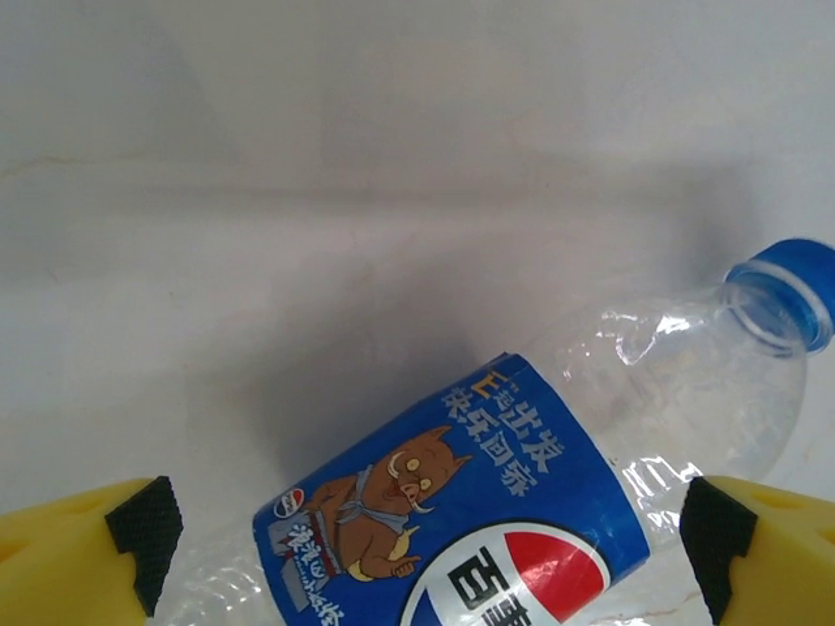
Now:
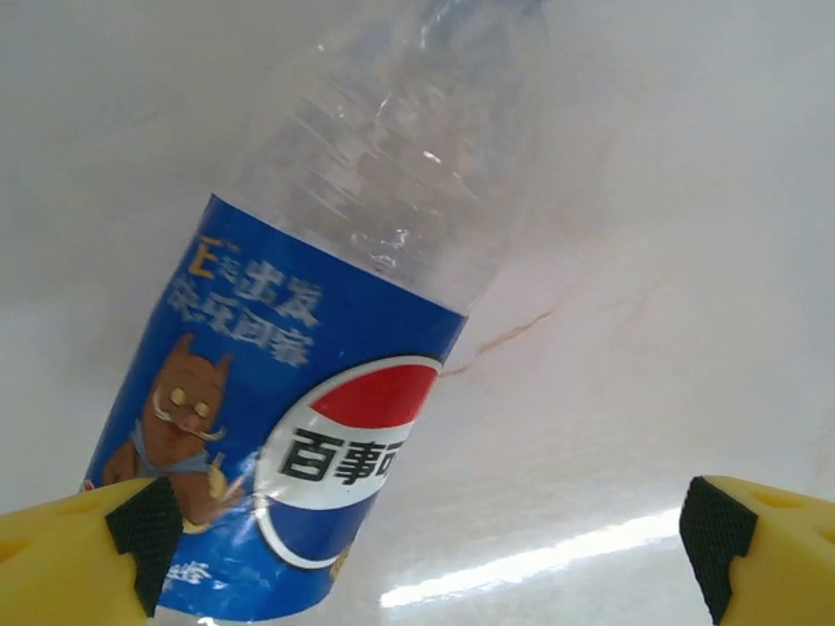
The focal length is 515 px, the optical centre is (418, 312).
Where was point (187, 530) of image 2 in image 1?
moved
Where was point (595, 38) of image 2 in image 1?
[817, 363]
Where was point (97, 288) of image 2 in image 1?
hidden
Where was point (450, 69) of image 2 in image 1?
[714, 369]
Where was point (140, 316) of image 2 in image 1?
hidden
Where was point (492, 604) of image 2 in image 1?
out of view
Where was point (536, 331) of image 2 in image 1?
hidden
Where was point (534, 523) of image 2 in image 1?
out of view
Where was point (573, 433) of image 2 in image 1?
out of view
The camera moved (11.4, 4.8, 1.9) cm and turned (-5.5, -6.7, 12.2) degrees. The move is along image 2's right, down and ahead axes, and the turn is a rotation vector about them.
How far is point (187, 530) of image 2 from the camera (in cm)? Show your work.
In image 1: it moved, so can't triangulate
Estimated depth ≈ 9.7 cm
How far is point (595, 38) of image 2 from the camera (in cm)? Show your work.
In image 1: (817, 363)
Lens distortion: small
Without the rotation = (817, 363) rotated by (5.5, 6.7, -12.2) degrees = (921, 215)
Parallax in x = 921 − 595 = 326 px
Pixels from centre = 921 − 418 = 503 px
Depth = (focal length × move right − pixels from centre × move ahead) / parallax = (515 × 11.4 − 503 × 1.9) / 326 = (5871 − 955.7) / 326 = 4915.3 / 326 = 15.1 cm
